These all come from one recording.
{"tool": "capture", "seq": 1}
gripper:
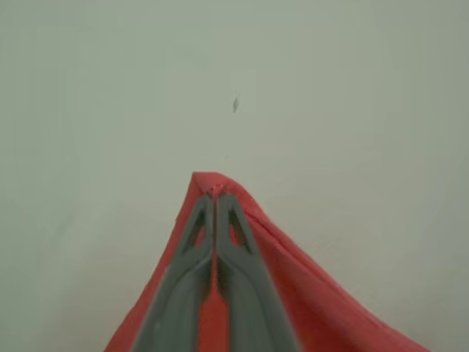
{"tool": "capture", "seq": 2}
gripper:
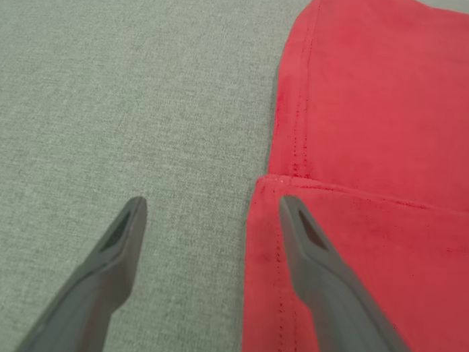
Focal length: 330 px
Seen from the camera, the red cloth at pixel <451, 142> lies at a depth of 181 millimetres.
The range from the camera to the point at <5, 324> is 120 millimetres.
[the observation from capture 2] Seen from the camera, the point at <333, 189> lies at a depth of 154 millimetres.
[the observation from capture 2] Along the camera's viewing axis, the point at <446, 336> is 125 millimetres out.
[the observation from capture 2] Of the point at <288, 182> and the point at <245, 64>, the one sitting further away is the point at <245, 64>.
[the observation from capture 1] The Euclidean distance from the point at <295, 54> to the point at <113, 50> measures 143 millimetres.
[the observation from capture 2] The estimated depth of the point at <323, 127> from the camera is 178 millimetres.
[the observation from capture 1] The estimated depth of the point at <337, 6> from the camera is 284 millimetres.
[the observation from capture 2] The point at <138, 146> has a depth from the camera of 169 millimetres.
